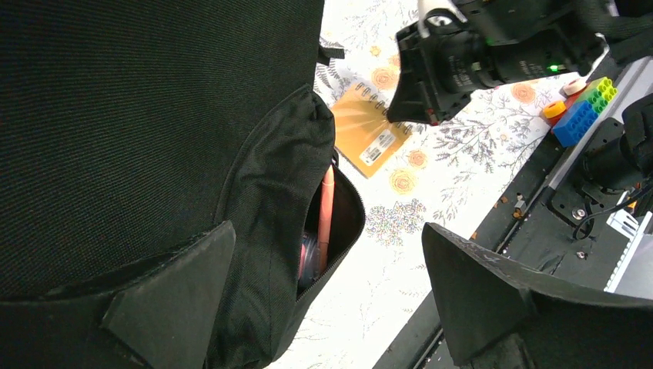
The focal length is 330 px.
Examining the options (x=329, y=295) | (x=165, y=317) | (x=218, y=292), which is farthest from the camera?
(x=329, y=295)

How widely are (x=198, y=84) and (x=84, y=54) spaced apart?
58 mm

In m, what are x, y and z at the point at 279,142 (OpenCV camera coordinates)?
(-0.037, -0.035, 0.253)

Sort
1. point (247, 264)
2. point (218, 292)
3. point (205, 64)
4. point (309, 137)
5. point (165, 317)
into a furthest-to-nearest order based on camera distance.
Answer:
point (309, 137)
point (247, 264)
point (205, 64)
point (218, 292)
point (165, 317)

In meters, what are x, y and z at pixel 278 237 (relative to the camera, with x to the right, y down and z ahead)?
(-0.034, 0.034, 0.223)

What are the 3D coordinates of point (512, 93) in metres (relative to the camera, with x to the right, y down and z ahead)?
(0.287, -0.148, 0.512)

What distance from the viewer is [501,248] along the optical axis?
425mm

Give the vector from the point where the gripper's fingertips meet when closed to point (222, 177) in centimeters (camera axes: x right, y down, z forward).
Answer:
(-6.4, -2.5, 5.8)

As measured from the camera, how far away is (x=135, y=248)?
15.1 centimetres

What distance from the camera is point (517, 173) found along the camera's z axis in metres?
0.470

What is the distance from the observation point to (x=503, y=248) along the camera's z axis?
0.421 m

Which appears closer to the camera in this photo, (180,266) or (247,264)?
(180,266)

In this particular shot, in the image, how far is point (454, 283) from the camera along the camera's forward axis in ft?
0.356

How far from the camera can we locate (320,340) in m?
0.359

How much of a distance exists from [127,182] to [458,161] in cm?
41.9

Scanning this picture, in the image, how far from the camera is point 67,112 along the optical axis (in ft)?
0.335

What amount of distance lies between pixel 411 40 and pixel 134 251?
0.283 m

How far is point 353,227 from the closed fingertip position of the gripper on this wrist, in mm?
147

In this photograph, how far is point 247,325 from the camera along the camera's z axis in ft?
0.680

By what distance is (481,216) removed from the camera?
42.9 centimetres

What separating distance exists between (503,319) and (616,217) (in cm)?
50.2

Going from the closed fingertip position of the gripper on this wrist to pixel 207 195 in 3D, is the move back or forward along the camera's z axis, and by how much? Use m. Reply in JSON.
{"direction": "forward", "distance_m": 0.046}

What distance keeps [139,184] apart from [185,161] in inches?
1.18

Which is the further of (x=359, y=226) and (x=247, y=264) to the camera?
(x=359, y=226)

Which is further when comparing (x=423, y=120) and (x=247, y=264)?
(x=423, y=120)

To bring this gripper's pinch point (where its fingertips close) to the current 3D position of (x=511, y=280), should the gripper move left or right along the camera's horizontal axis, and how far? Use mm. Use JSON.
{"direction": "right", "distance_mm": 47}

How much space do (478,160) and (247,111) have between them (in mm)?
363
